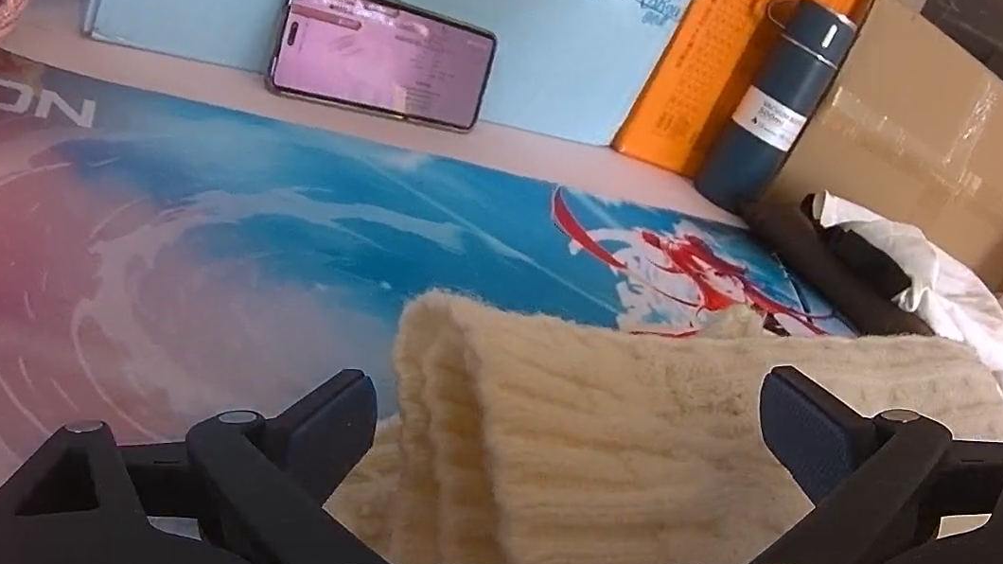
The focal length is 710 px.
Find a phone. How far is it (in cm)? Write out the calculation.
Location: (379, 51)
Opposite edges: (368, 111), (396, 2)
Size in pixels = sqrt((396 - 368)**2 + (111 - 2)**2) = 113 px
Actual size ~ 7.4 cm
Depth = focal length * actual size / size in pixels = 710 * 7.4 / 113 = 46.5 cm
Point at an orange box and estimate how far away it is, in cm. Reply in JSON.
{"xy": [748, 48], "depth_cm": 68.8}
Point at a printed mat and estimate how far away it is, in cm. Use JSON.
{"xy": [123, 237], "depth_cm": 21.7}
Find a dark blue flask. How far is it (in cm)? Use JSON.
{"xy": [778, 104], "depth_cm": 65.9}
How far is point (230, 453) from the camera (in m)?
0.08
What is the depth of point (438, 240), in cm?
33.9
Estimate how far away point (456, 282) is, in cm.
31.2
